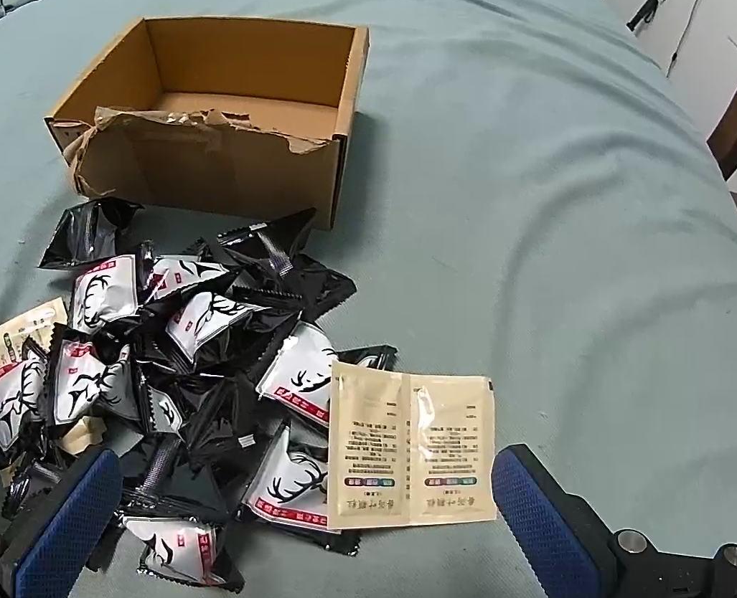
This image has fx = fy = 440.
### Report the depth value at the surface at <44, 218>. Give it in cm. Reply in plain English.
That's 24.1 cm.

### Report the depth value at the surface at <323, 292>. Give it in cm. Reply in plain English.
That's 23.6 cm.

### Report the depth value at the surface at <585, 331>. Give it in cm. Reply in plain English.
That's 25.5 cm.

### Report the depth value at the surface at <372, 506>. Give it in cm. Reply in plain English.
That's 18.3 cm.

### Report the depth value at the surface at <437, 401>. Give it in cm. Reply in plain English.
That's 22.1 cm.

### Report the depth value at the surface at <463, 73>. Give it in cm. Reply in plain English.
That's 37.2 cm.

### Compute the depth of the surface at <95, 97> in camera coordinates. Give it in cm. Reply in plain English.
Its depth is about 22.3 cm.

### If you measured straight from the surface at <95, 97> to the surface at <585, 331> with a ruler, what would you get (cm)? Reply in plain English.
approx 34.3 cm

